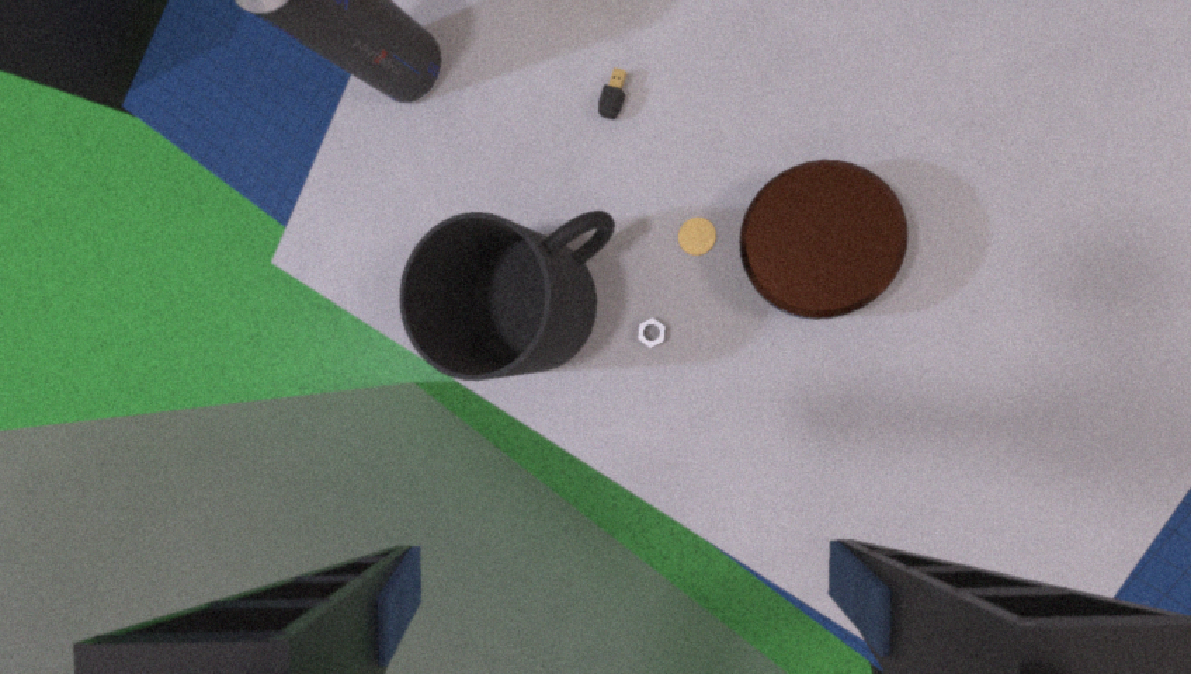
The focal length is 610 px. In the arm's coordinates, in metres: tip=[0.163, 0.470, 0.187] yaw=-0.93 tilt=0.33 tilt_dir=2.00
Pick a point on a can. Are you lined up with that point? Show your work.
Can: at (823, 239)
Going straight down, the gripper lands at: (727, 420)
Offset right in the picture ≈ 0.053 m
Offset up in the picture ≈ 0.101 m
Picture right, in the arm's axes = (cos(yaw), sin(yaw)) = (cos(-0.93), sin(-0.93)) = (0.598, -0.802)
Picture up, in the arm's axes = (-sin(yaw), cos(yaw)) = (0.802, 0.598)
Move = offset right · picture right + offset up · picture up = 0.053 · (0.598, -0.802) + 0.101 · (0.802, 0.598) = (0.113, 0.018) m
Goal = tip + move = (0.163, 0.470) + (0.113, 0.018) = (0.276, 0.488) m
Length of the move = √(0.113² + 0.018²) = 0.114 m
Lined up (within 0.02 m)? 0.114 ≥ 0.02, so no
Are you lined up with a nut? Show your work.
Nut: at (643, 329)
Going straight down, the gripper lands at: (727, 420)
Offset right in the picture ≈ -0.050 m
Offset up in the picture ≈ 0.055 m
Picture right, in the arm's axes = (cos(yaw), sin(yaw)) = (cos(-0.93), sin(-0.93)) = (0.598, -0.802)
Picture up, in the arm's axes = (-sin(yaw), cos(yaw)) = (0.802, 0.598)
Move = offset right · picture right + offset up · picture up = -0.050 · (0.598, -0.802) + 0.055 · (0.802, 0.598) = (0.014, 0.073) m
Goal = tip + move = (0.163, 0.470) + (0.014, 0.073) = (0.177, 0.543) m
Length of the move = √(0.014² + 0.073²) = 0.074 m
Lined up (within 0.02 m)? 0.074 ≥ 0.02, so no
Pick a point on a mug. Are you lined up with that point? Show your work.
Mug: at (500, 295)
Going straight down, the gripper lands at: (727, 420)
Offset right in the picture ≈ -0.149 m
Offset up in the picture ≈ 0.079 m
Picture right, in the arm's axes = (cos(yaw), sin(yaw)) = (cos(-0.93), sin(-0.93)) = (0.598, -0.802)
Picture up, in the arm's axes = (-sin(yaw), cos(yaw)) = (0.802, 0.598)
Move = offset right · picture right + offset up · picture up = -0.149 · (0.598, -0.802) + 0.079 · (0.802, 0.598) = (-0.026, 0.167) m
Goal = tip + move = (0.163, 0.470) + (-0.026, 0.167) = (0.137, 0.637) m
Length of the move = √((-0.026)² + 0.167²) = 0.169 m
Lined up (within 0.02 m)? 0.169 ≥ 0.02, so no
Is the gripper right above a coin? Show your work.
Coin: at (697, 236)
Going straight down, the gripper lands at: (727, 420)
Offset right in the picture ≈ -0.018 m
Offset up in the picture ≈ 0.112 m
Picture right, in the arm's axes = (cos(yaw), sin(yaw)) = (cos(-0.93), sin(-0.93)) = (0.598, -0.802)
Picture up, in the arm's axes = (-sin(yaw), cos(yaw)) = (0.802, 0.598)
Move = offset right · picture right + offset up · picture up = -0.018 · (0.598, -0.802) + 0.112 · (0.802, 0.598) = (0.079, 0.081) m
Goal = tip + move = (0.163, 0.470) + (0.079, 0.081) = (0.242, 0.551) m
Length of the move = √(0.079² + 0.081²) = 0.113 m
Lined up (within 0.02 m)? 0.113 ≥ 0.02, so no
